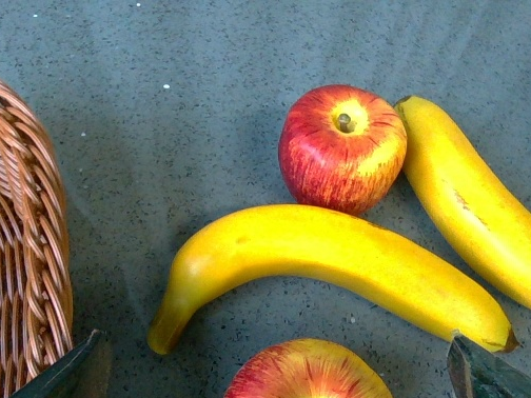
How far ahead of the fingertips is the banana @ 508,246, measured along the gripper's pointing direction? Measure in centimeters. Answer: 11.9 cm ahead.
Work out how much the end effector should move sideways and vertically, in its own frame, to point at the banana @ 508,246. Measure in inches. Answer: Go 5.4 in right and 1.4 in down.
